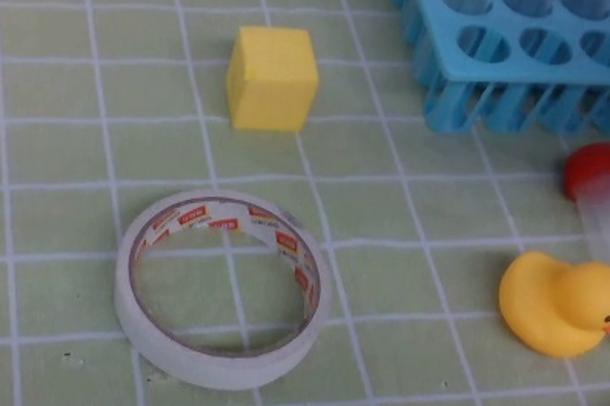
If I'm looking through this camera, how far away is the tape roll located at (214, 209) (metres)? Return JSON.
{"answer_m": 0.447}

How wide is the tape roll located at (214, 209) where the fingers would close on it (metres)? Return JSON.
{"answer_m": 0.097}

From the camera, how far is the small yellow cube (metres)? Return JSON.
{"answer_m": 0.469}

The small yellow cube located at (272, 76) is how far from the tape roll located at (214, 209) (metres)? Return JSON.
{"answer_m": 0.078}

